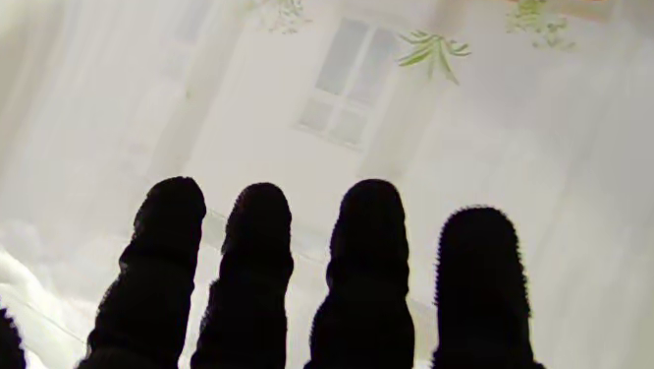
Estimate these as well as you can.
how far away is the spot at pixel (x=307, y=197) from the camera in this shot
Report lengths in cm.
About 68 cm.
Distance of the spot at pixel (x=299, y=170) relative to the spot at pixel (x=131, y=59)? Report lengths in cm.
About 30 cm.
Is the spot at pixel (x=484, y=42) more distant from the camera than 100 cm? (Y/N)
N.
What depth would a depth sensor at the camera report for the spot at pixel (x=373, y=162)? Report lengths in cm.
About 67 cm.
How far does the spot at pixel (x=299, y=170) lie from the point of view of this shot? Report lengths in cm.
About 68 cm.
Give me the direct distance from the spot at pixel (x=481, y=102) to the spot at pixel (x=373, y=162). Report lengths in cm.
About 13 cm.
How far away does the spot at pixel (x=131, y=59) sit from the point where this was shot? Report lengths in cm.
About 74 cm.
